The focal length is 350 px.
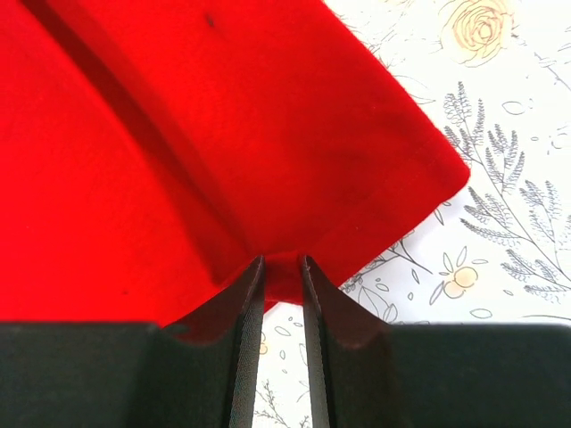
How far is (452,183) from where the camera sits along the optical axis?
0.479ft

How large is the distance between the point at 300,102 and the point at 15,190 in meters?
0.144

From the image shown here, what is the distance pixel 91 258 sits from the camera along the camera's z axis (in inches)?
7.00

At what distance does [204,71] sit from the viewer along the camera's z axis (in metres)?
0.142

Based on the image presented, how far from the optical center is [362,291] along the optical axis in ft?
0.556

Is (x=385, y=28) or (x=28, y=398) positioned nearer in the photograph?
(x=28, y=398)

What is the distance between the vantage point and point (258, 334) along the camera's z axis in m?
0.123

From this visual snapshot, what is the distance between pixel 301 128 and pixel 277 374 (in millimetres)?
132

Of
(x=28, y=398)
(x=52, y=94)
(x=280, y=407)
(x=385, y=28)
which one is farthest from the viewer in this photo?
(x=280, y=407)

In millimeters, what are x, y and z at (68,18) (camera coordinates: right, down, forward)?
(-89, -82, 142)

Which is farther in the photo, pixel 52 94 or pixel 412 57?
pixel 52 94

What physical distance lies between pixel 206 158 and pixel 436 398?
13.8 cm

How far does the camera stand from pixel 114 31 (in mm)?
141

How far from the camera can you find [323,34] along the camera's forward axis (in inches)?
5.22

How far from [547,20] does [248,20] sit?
0.359 ft

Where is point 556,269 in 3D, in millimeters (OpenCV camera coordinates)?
(121, 23, 155)

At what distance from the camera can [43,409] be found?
0.095ft

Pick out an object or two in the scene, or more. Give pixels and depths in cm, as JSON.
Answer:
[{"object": "red t-shirt", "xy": [178, 134], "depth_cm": 15.1}]
